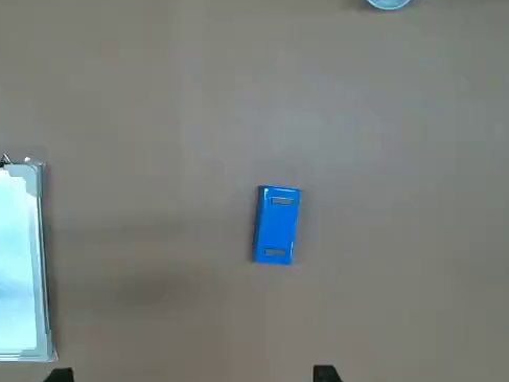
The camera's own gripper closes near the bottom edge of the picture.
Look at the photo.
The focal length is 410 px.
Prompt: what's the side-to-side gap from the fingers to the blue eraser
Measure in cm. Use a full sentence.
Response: Taken left-right from the claw, the blue eraser is located 8.6 cm to the right.

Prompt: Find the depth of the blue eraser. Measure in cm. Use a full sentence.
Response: The distance from the camera to the blue eraser is 55.6 cm.

